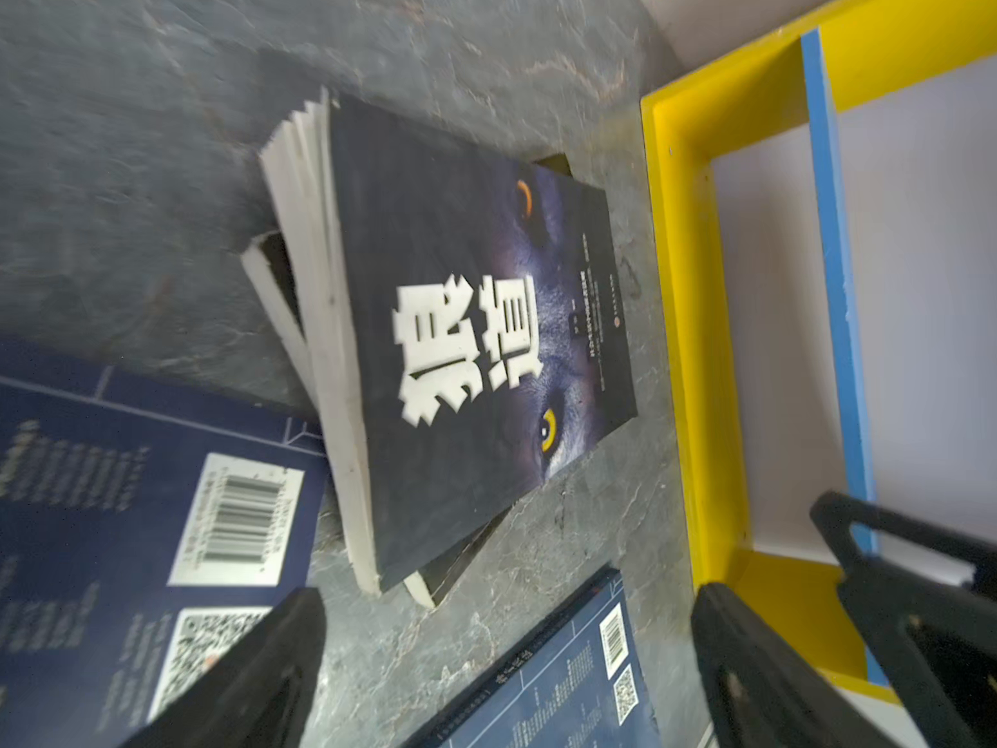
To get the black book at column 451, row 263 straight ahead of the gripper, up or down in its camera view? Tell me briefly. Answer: Should be up.
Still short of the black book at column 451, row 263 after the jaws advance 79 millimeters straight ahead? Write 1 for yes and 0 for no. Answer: 1
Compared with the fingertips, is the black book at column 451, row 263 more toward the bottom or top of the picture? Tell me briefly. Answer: The black book at column 451, row 263 is nearer the top of the picture than the fingertips.
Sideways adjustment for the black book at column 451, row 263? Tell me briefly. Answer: 17 millimeters to the left, approximately.
